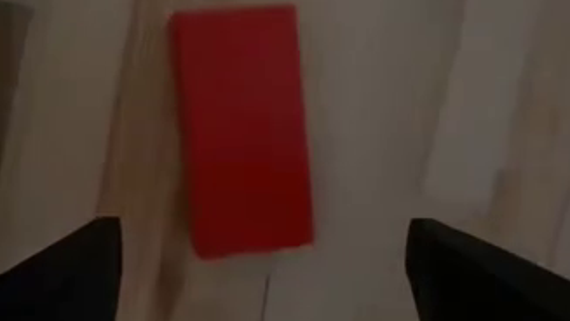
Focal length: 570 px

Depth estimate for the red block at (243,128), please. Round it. 14 cm.
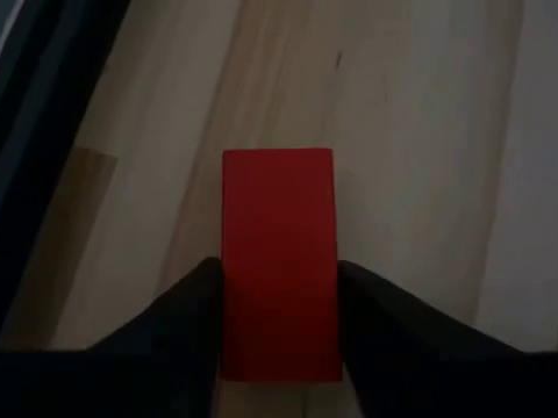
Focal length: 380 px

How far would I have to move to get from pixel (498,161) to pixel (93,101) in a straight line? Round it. I get 12 cm.
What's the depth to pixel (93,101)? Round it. 11 cm from the camera.
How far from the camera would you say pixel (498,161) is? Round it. Roughly 11 cm.
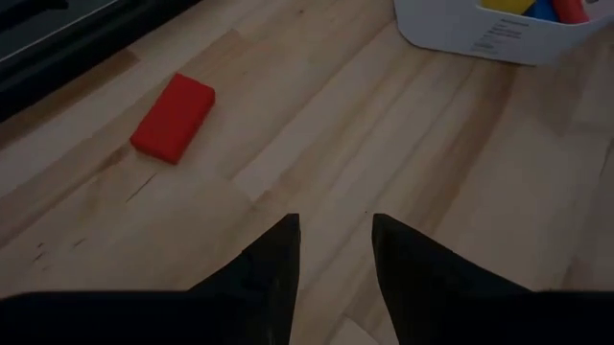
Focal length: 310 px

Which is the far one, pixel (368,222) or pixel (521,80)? Farther: pixel (521,80)
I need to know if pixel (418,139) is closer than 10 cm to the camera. no
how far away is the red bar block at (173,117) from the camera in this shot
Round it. 21 cm.
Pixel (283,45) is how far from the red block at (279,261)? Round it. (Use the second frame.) About 7 cm.
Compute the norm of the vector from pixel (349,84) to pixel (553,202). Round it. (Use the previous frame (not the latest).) About 7 cm apart.
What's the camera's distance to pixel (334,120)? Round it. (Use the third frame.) Close to 26 cm.
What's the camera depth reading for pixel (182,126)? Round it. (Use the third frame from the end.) Looks like 14 cm.
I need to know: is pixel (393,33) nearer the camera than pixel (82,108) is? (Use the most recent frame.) no
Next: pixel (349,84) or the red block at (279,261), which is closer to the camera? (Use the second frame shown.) The red block at (279,261) sits closer.
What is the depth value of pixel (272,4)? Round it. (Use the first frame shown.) Looks like 15 cm.
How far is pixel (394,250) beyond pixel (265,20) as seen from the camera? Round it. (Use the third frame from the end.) I'd say 3 cm.
